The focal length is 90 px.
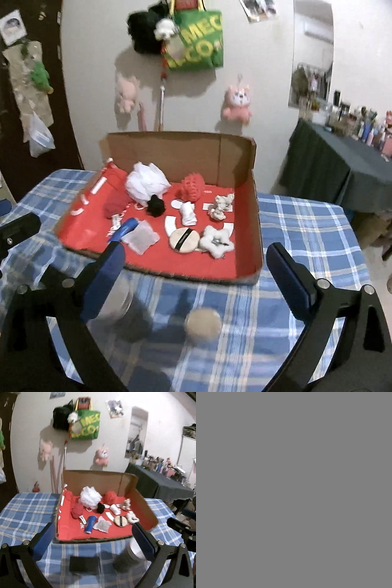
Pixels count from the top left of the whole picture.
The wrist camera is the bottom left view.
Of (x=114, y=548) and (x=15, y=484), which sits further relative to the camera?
(x=15, y=484)

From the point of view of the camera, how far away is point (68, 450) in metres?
1.09

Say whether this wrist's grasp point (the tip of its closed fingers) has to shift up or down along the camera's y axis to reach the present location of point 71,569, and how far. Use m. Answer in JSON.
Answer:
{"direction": "down", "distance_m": 0.119}

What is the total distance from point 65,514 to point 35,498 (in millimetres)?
230

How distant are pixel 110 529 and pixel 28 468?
1.42 meters

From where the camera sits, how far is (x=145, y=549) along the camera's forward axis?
65mm

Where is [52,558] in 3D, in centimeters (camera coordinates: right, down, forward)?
(-13.0, 19.3, 18.6)

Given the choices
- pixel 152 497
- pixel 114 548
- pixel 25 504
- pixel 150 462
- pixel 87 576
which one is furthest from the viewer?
pixel 150 462

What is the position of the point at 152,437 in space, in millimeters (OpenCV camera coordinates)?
(869, -854, 1115)

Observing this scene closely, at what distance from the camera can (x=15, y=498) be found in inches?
14.42

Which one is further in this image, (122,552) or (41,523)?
(41,523)

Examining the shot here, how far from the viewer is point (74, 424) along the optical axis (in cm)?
78.3

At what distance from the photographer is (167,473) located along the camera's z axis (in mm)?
1153

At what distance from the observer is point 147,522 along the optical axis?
0.33 m

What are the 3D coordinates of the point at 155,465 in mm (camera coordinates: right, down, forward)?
(859, -377, 1170)

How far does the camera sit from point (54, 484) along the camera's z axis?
1292mm

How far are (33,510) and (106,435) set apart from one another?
1.16 metres

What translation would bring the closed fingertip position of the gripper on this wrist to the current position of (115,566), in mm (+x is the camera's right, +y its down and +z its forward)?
(58, 160, 54)

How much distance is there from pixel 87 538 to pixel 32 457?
134.0cm

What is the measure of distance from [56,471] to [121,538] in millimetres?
1233

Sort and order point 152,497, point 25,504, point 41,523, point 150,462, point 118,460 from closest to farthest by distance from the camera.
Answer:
point 41,523 → point 25,504 → point 152,497 → point 150,462 → point 118,460

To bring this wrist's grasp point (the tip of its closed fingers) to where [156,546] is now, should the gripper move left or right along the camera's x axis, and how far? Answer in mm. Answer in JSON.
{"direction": "right", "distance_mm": 57}

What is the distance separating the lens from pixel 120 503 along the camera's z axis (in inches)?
18.14

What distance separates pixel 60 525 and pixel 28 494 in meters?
0.33

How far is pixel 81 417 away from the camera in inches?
29.26

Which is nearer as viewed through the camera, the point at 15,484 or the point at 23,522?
the point at 23,522

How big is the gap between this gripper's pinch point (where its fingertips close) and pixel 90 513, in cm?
24.7
